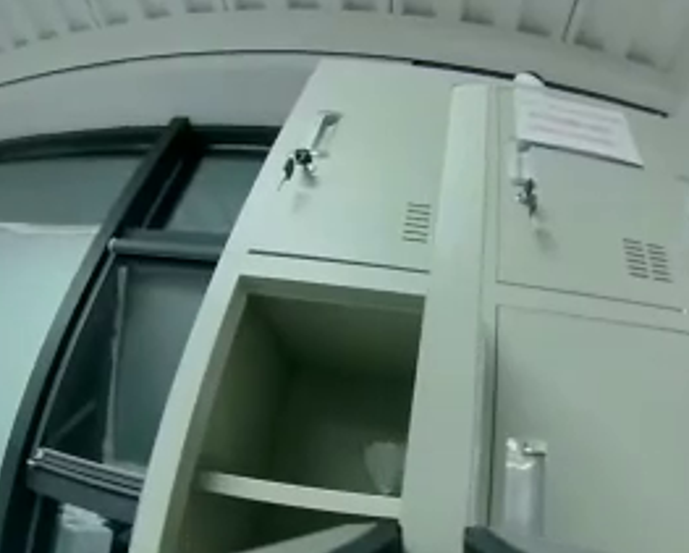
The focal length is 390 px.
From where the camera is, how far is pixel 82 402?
1.295m

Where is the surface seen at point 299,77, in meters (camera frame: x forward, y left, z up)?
(1.595, 0.202, 0.817)

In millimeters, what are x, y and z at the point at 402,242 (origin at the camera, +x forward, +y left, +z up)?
(464, -67, 41)

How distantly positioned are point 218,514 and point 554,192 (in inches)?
23.93

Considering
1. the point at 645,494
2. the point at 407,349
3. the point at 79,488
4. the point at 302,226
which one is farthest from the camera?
the point at 79,488

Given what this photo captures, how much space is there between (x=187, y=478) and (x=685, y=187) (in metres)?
0.794

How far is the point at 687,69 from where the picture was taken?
3.882 ft

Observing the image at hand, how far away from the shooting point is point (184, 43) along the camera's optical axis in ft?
5.428

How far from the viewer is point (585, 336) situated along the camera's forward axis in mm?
373

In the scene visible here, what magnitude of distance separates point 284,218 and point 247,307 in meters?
0.117

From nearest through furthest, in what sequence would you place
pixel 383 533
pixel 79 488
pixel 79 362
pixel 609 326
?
1. pixel 383 533
2. pixel 609 326
3. pixel 79 488
4. pixel 79 362

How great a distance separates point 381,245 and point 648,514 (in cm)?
41.0

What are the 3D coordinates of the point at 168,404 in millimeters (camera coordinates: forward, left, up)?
(385, 181, -124)

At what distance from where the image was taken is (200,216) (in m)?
1.751

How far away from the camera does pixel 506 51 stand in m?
1.420

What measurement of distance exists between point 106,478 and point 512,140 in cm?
132.3

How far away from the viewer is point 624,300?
15.42 inches

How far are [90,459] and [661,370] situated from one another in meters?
1.641

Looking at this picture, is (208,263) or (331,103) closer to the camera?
(331,103)

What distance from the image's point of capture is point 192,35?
167.2cm

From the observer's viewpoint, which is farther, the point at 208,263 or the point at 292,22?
the point at 292,22

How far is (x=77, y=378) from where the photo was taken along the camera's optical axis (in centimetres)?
129.0

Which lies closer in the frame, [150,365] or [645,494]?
[645,494]
